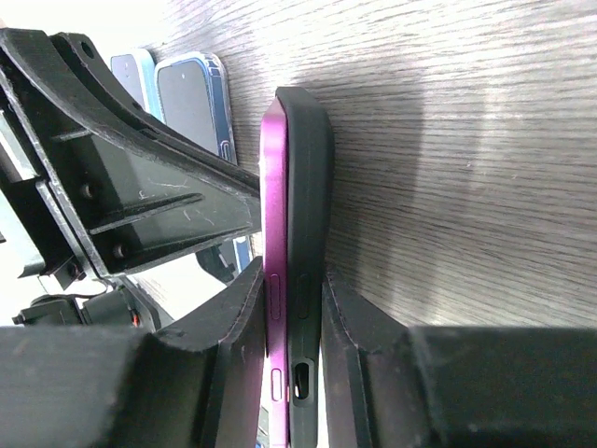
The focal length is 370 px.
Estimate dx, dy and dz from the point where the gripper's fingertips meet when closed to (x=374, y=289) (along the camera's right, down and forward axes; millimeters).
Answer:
(35, 11, 10)

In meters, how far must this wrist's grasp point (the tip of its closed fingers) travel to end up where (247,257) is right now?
0.084

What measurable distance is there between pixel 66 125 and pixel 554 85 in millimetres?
164

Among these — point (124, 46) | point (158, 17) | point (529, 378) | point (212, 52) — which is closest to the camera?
point (529, 378)

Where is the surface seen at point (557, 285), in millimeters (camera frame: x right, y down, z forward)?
(73, 18, 103)

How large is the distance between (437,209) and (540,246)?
32mm

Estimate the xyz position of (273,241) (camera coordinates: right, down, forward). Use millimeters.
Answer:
(-7, 5, 105)

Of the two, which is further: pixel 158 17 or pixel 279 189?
pixel 158 17

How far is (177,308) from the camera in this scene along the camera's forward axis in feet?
1.317

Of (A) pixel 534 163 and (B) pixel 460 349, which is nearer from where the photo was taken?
(B) pixel 460 349

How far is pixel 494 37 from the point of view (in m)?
0.097

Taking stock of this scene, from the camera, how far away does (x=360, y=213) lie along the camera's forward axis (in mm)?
153

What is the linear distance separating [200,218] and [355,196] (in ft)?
0.231

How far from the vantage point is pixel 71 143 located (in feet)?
0.480

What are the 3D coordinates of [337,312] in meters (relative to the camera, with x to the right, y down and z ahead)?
(0.009, 0.022, 0.090)

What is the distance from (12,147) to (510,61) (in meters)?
0.166

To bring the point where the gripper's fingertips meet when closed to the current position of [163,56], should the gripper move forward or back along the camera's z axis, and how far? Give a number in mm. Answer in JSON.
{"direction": "forward", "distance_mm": 98}

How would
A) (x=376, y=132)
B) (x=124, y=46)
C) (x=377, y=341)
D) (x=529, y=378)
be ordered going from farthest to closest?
(x=124, y=46) → (x=376, y=132) → (x=377, y=341) → (x=529, y=378)

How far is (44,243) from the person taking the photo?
14.6 cm

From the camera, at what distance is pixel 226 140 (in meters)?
0.202

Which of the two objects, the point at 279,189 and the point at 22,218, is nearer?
the point at 279,189

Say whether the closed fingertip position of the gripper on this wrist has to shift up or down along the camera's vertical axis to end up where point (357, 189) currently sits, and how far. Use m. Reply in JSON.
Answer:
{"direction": "up", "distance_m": 0.032}

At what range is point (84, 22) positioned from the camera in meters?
0.356

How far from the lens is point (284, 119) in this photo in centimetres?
9.8

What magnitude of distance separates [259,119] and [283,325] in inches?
4.43

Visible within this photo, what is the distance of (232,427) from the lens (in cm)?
7.3

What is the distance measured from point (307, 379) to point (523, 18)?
0.396 ft
